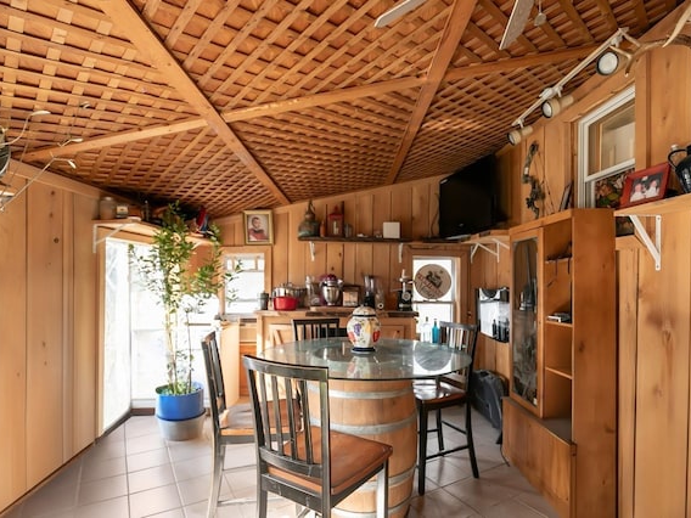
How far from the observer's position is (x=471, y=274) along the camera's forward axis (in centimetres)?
450

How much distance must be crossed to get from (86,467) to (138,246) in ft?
6.23

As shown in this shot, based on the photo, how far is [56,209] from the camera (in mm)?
2658

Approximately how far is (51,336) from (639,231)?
3457 millimetres

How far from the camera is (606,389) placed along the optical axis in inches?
87.2

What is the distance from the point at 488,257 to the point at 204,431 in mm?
3276

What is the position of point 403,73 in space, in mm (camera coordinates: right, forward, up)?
(320, 2194, 1028)

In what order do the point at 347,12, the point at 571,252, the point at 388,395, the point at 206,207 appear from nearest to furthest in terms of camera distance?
the point at 347,12 → the point at 388,395 → the point at 571,252 → the point at 206,207

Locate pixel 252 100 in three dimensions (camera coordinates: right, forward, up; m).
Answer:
(-0.51, 2.19, 0.88)

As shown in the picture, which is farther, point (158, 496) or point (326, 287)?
point (326, 287)

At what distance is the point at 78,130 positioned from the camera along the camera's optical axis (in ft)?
7.15

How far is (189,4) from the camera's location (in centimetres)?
143

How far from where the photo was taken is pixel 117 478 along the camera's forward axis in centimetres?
265

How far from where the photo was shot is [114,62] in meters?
1.65

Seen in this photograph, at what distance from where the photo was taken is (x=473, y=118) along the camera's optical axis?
9.82 ft

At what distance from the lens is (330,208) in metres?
4.54

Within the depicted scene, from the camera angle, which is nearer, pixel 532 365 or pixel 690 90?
pixel 690 90

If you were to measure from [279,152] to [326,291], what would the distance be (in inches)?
67.0

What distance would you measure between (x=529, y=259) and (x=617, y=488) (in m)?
1.41

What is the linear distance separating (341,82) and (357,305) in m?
2.57

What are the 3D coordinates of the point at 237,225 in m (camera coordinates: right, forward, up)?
(-1.25, 4.60, 0.39)

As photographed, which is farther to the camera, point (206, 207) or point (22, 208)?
point (206, 207)

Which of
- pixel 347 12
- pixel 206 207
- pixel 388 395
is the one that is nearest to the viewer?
pixel 347 12
